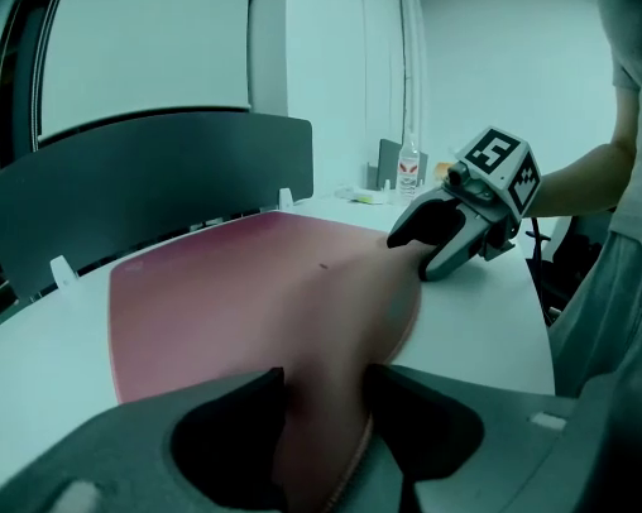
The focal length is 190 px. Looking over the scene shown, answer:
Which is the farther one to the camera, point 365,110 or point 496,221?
point 365,110

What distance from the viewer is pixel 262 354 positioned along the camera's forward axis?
0.110 m

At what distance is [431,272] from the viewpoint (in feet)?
0.632

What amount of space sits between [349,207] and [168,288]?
1.569ft

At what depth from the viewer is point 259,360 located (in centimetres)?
10.8

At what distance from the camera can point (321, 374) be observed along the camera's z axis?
0.104m

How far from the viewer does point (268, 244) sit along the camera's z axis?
0.295 meters

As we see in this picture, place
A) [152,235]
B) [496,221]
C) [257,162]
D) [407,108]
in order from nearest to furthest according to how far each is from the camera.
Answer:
1. [496,221]
2. [152,235]
3. [257,162]
4. [407,108]

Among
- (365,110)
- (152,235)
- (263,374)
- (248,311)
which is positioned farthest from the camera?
(365,110)

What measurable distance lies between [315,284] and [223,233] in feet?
0.947

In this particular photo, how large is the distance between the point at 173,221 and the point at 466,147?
1.695 feet

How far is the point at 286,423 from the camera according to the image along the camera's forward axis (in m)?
0.076

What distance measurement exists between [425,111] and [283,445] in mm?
1807

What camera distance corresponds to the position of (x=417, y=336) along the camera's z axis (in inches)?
5.32

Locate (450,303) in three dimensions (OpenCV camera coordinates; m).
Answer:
(0.132, 0.046, 0.167)

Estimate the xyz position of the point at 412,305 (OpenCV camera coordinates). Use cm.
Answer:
(8.3, 4.3, 15.8)

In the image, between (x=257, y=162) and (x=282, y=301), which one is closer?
(x=282, y=301)

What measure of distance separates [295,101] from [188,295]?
0.648m

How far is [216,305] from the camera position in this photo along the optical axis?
0.141 metres

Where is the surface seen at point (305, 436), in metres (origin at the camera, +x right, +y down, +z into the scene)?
(-0.008, 0.090, 0.071)

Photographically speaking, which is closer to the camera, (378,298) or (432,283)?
(378,298)

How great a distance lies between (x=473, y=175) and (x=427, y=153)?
1.515 m

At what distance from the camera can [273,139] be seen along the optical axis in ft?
1.470
